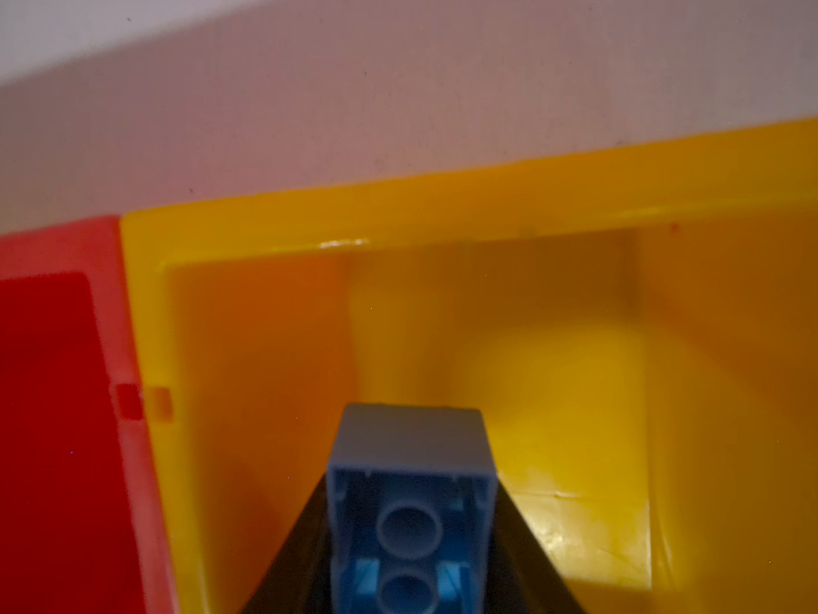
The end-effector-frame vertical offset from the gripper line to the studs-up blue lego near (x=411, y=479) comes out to 2 centimetres up.
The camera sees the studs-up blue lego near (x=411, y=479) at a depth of 7 centimetres.
